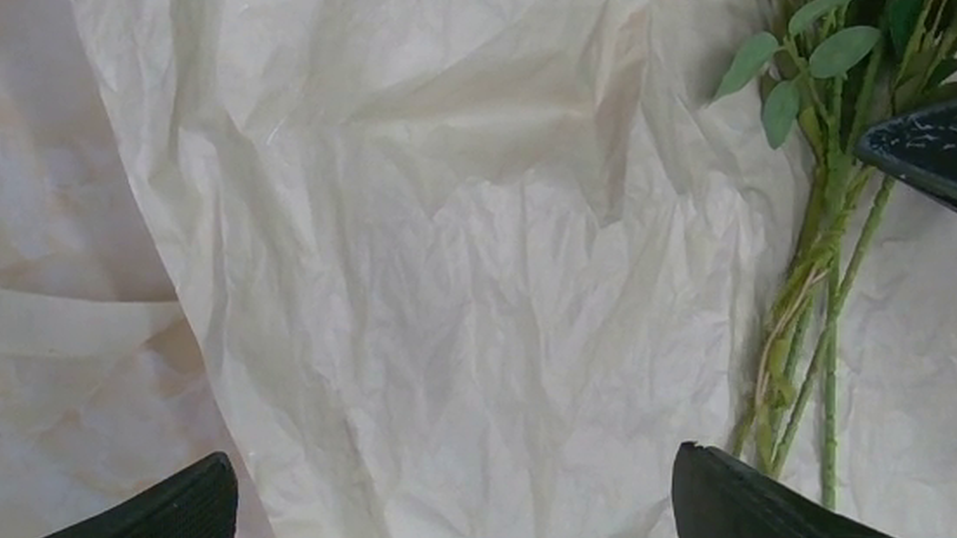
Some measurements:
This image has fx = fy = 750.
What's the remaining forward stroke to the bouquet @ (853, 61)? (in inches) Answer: Roughly 10.4 inches
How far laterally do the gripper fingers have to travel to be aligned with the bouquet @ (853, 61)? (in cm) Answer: Right by 18.8 centimeters
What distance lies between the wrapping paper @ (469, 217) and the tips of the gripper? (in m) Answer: Roughly 0.178 meters
